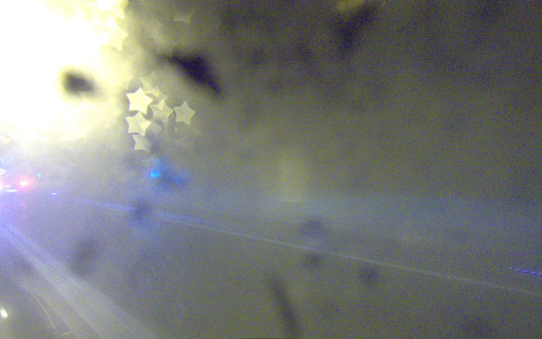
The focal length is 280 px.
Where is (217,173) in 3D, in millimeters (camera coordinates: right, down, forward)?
(-1750, 154, 10023)

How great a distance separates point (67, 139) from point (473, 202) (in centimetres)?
2530

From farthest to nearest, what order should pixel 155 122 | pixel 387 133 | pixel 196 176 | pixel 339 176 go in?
pixel 155 122
pixel 196 176
pixel 339 176
pixel 387 133

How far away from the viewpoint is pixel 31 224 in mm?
8388

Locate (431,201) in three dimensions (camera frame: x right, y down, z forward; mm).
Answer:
(3216, 629, 5500)

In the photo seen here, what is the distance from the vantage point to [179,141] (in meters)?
11.5

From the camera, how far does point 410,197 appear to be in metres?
5.76

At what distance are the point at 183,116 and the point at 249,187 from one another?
4385 millimetres

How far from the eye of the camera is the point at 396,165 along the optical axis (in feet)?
19.7

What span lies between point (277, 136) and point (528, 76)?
5358 millimetres

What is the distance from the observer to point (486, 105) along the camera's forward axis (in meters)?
5.02

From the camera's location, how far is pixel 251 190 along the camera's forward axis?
29.0 ft

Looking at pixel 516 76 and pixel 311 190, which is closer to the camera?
pixel 516 76

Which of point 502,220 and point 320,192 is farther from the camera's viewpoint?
point 320,192

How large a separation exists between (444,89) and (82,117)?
17.7 m

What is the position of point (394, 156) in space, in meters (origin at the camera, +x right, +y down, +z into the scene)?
(2.75, -0.24, 6.05)

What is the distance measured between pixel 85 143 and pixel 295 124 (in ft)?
57.2

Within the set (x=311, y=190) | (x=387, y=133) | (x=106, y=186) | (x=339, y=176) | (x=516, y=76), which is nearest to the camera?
(x=516, y=76)

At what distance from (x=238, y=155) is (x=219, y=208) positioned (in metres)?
1.86

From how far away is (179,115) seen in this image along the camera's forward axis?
11305 mm

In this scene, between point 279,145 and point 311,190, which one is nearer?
point 311,190

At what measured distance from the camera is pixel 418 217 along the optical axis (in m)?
5.61

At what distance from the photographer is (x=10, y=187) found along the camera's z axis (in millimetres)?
18087
